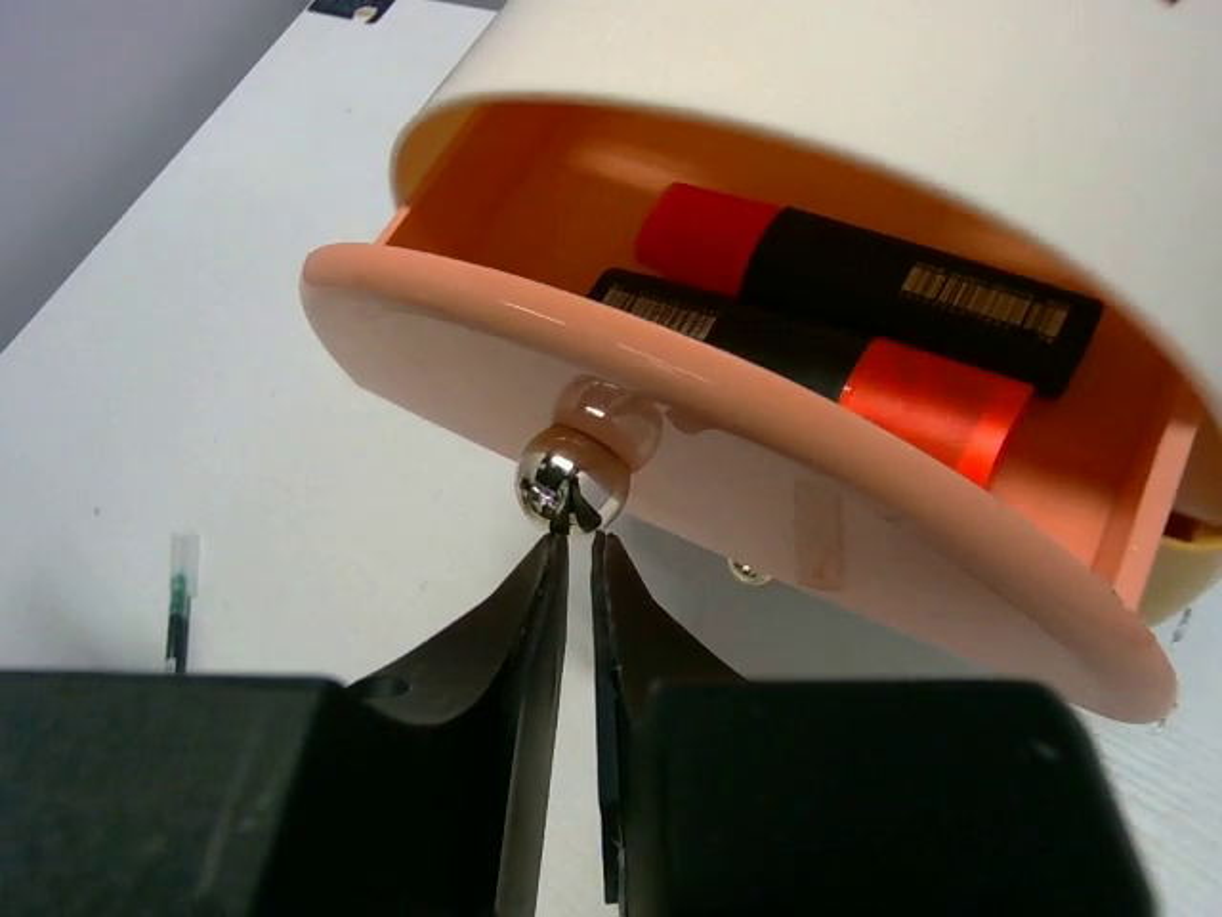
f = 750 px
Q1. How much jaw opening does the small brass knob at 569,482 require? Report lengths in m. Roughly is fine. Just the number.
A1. 0.02

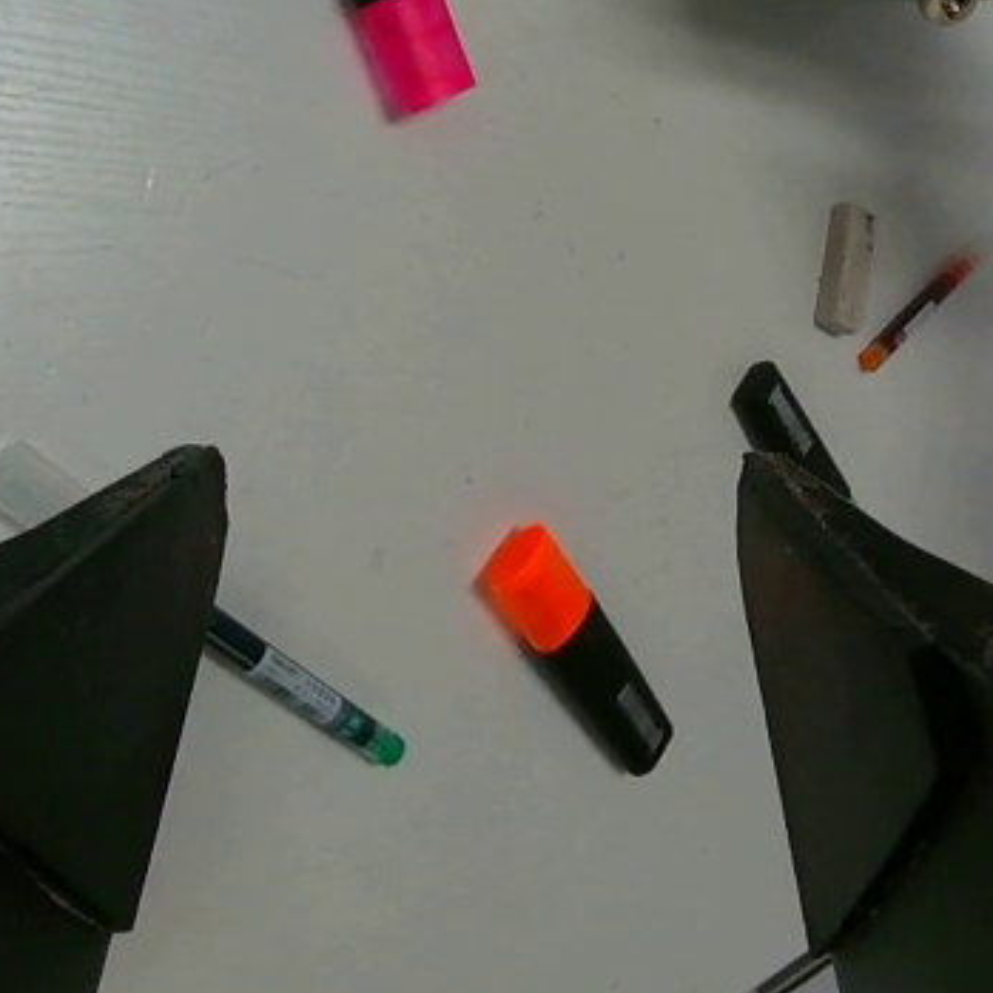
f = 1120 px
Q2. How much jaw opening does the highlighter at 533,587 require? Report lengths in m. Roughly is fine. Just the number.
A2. 0.03

